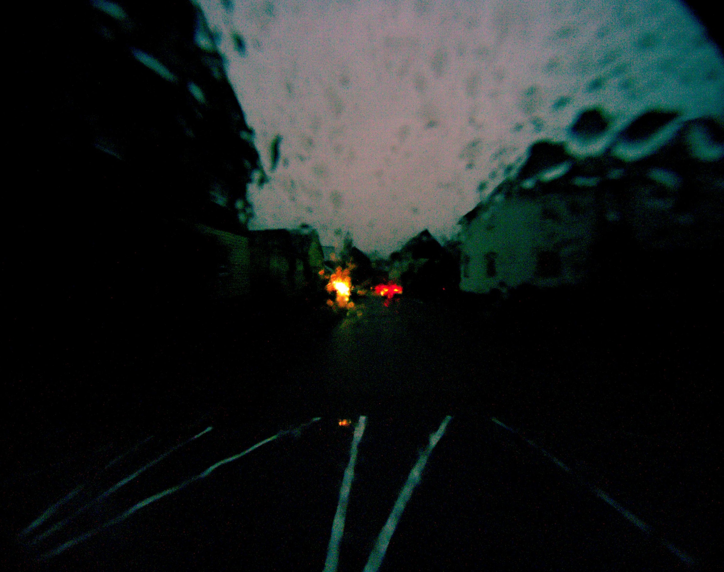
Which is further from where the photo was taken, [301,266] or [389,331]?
[301,266]

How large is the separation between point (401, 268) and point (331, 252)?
16.8 metres

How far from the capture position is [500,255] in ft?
41.2

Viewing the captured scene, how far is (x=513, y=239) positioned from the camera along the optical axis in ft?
39.1

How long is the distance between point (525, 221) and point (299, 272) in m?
15.8

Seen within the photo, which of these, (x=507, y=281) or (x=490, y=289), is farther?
(x=490, y=289)

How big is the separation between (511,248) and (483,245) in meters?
2.58

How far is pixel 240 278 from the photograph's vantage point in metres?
11.4

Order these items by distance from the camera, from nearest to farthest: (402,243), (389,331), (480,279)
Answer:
(389,331) → (480,279) → (402,243)

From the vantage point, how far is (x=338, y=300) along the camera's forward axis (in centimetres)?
2735

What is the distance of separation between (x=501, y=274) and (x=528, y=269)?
1.16m

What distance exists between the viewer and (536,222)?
37.8ft

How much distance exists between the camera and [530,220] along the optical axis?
38.1 ft

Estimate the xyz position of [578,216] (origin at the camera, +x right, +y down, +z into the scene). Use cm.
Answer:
(924, -310, 1090)

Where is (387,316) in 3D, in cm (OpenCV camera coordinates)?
(141, 158, 1480)

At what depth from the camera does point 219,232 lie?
9.94 m

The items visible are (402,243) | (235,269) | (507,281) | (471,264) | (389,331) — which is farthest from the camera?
(402,243)

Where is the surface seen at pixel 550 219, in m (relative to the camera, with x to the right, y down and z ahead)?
(8.53, -3.15, 11.58)

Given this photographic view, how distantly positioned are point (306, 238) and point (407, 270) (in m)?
17.7

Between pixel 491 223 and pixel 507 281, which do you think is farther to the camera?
pixel 491 223

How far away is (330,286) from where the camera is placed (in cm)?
4004

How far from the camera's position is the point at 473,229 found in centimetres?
1603

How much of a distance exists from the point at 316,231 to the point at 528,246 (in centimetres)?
2554
